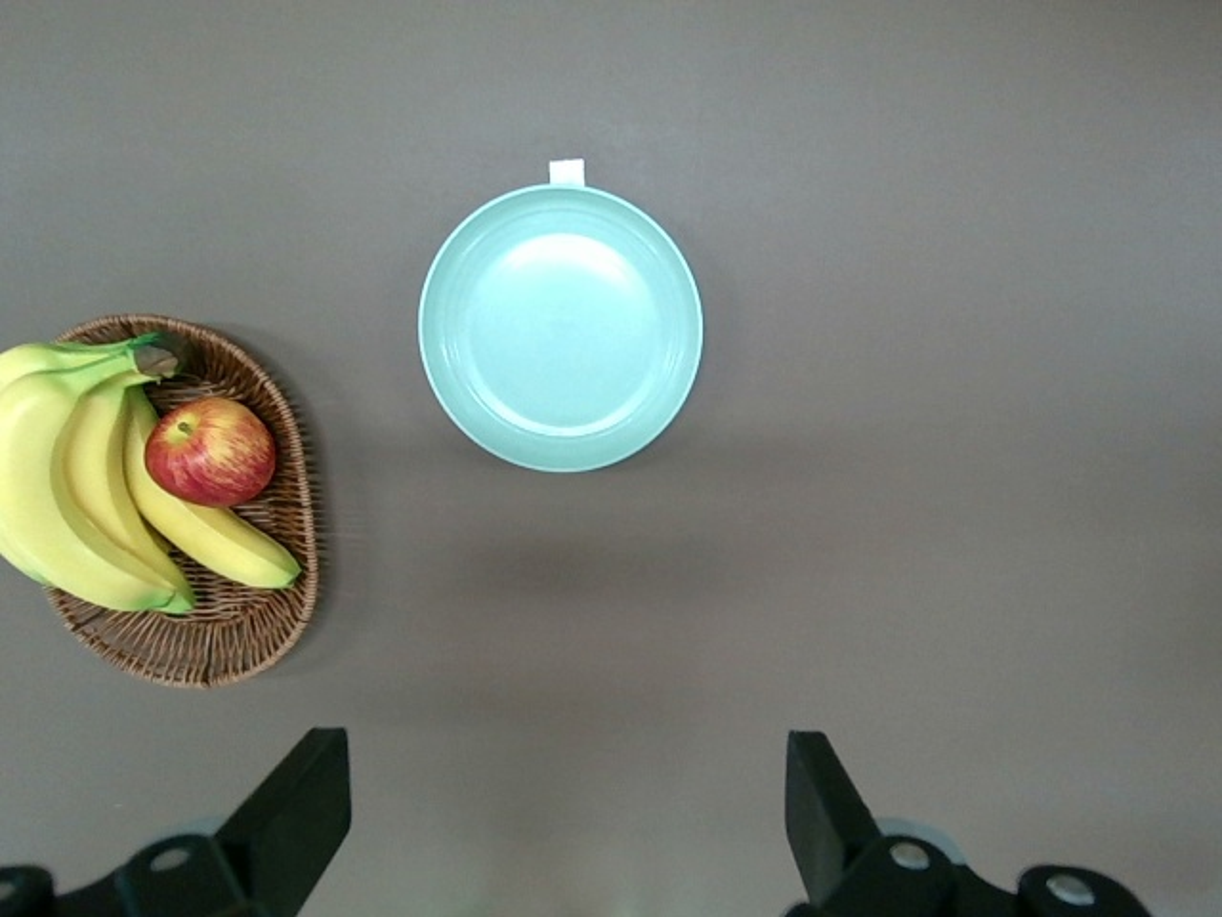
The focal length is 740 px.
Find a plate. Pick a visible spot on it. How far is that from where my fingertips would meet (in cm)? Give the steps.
Where the fingertips would meet: at (570, 746), depth ≈ 16.4 cm
Plate: at (562, 325), depth ≈ 53.3 cm
Ahead = object depth - fingertip depth = 53.3 - 16.4 = 36.9 cm
Right of the fingertips ≈ -2.9 cm
Down from the fingertips ≈ -16.4 cm
Straight-line distance = sqrt(ahead^2 + right^2 + down^2) = sqrt(36.9^2 + (-2.9)^2 + (-16.4)^2) = 40.5 cm
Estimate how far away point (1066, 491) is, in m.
0.572
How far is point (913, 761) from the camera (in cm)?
62.2
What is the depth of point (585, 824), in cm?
63.2
